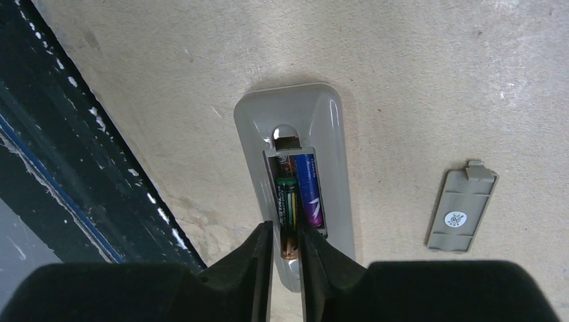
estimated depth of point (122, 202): 8 inches
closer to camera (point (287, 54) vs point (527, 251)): Point (287, 54)
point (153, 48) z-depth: 5 inches
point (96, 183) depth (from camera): 7 inches
